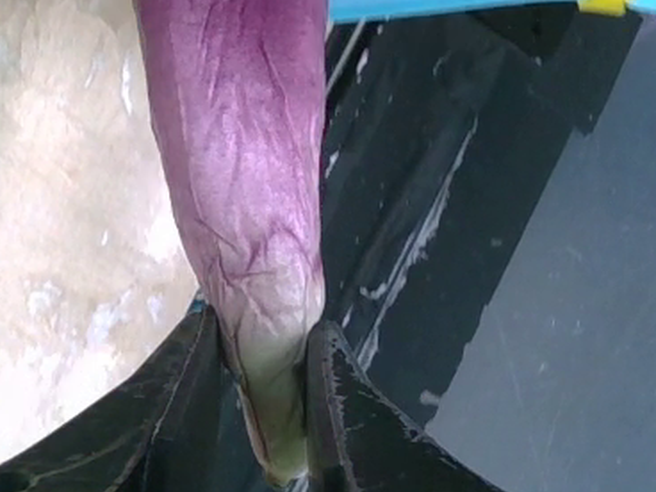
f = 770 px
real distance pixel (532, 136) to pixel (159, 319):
18.7 centimetres
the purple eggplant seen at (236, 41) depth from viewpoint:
13.4 centimetres
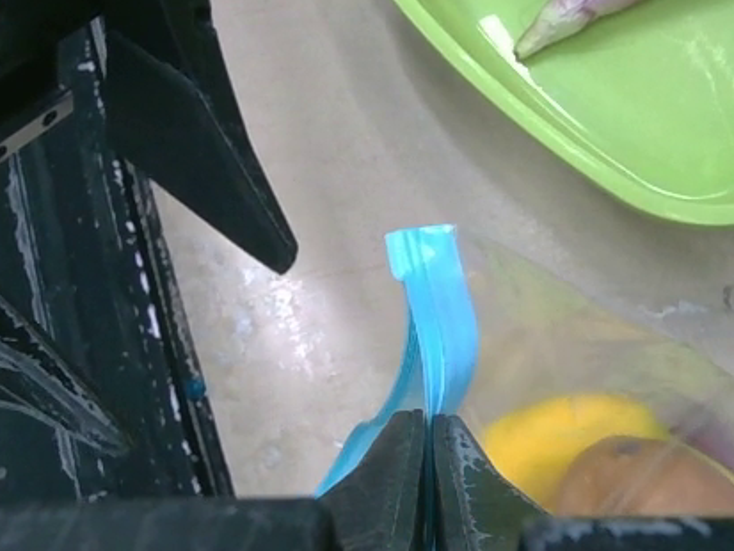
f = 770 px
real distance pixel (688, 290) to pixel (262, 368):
21.4 centimetres
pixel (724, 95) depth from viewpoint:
35.5 centimetres
